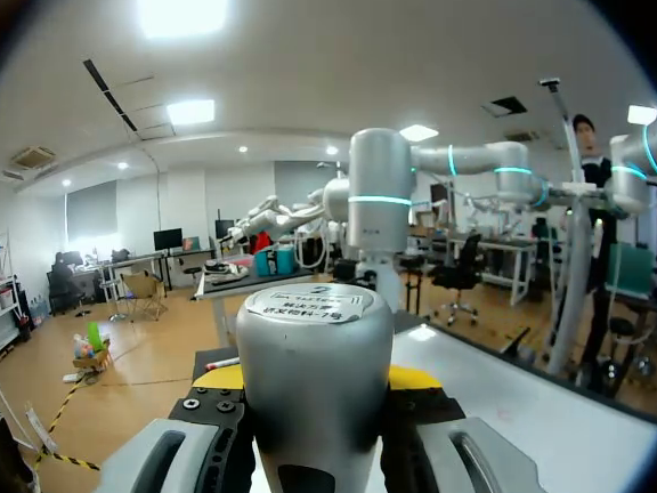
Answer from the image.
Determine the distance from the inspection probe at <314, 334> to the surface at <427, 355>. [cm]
54.9 cm
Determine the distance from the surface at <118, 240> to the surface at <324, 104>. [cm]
451.0 cm
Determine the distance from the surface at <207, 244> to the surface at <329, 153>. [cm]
314.0 cm
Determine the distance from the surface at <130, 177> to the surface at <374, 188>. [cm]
540.1 cm
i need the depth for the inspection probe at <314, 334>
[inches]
2.4 in
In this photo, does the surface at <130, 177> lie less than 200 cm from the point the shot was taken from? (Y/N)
N
